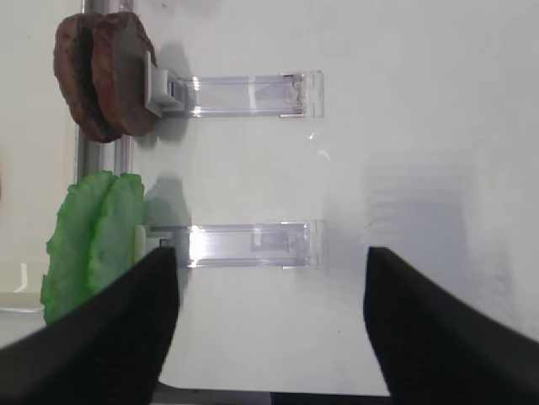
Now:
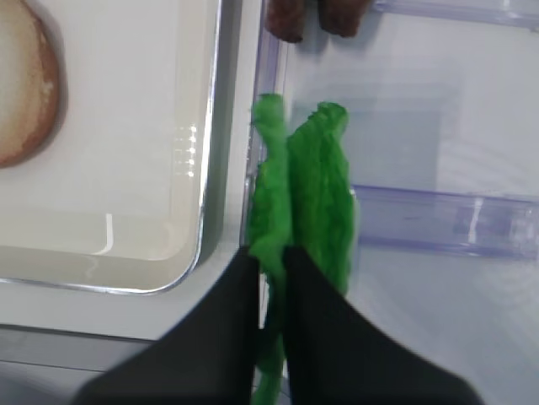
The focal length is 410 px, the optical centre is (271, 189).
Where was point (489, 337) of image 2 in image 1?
[287, 325]
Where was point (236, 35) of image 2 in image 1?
hidden
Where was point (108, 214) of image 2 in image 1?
[22, 264]
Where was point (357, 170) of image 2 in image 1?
[183, 216]
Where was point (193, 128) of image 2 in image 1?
hidden
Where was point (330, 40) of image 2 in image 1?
[158, 137]
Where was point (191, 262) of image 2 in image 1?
hidden
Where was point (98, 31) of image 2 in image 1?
[19, 149]
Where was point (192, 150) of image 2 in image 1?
hidden
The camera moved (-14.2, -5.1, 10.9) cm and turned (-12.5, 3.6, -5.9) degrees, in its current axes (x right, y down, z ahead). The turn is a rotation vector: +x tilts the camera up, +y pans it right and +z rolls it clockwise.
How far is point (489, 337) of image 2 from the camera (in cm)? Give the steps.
In image 1: (287, 325)
Lens distortion: small
Corrected for the turn = (287, 325) rotated by (12.5, -3.6, 5.9) degrees = (252, 231)
Shift in x = 252 − 489 = -237 px
Pixels from centre = 252 − 271 = -19 px
Depth = (focal length × move right − pixels from centre × move ahead) ÷ shift = (410 × (-14.2) − (-19) × 10.9) ÷ (-237) = (-5822 − (-207.1)) ÷ (-237) = -5614.9 ÷ (-237) = 23.7 cm
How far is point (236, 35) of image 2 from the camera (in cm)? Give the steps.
In image 1: hidden, so can't triangulate
Estimated depth ≈ 22.2 cm
